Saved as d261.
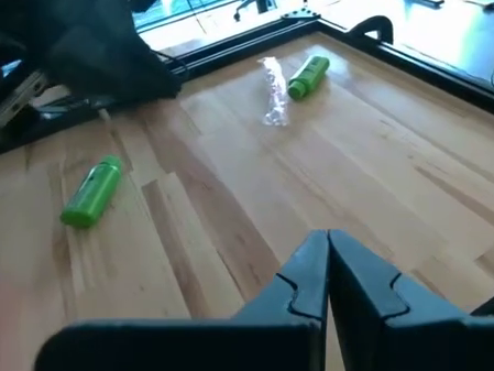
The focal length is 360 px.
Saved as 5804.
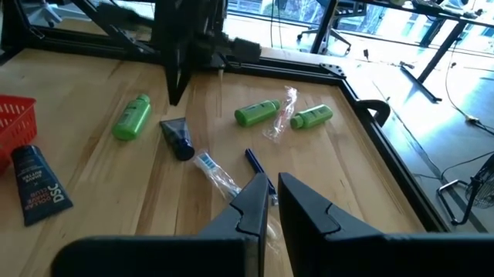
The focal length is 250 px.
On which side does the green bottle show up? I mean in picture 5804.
Left
